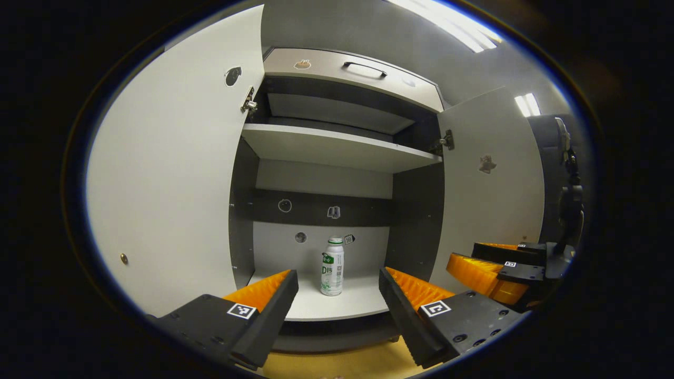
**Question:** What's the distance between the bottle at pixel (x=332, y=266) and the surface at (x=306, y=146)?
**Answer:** around 0.343 metres

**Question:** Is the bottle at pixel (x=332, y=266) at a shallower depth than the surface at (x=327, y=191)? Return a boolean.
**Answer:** true

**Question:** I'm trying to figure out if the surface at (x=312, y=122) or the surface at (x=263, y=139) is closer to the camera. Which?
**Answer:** the surface at (x=263, y=139)

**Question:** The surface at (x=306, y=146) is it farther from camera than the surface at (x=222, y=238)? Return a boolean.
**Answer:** true

